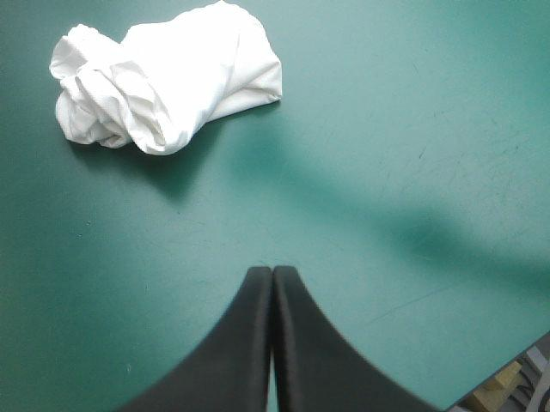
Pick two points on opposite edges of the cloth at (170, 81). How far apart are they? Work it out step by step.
Real span ≈ 24.3 cm
Opposite edges: (58, 101), (280, 62)
Span in the image = √((280 - 58)² + (101 - 62)²) = 225 px
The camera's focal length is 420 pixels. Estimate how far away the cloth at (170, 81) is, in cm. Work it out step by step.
Distance from the camera = focal length × real span / span in the image = 420 × 24.3 / 225 = 45.4 cm
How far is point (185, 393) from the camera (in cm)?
6.2
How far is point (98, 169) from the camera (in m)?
0.456
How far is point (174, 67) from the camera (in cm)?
42.2
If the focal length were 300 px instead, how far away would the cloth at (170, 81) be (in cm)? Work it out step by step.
Distance from the camera = focal length × real span / span in the image = 300 × 24.3 / 225 = 32.4 cm
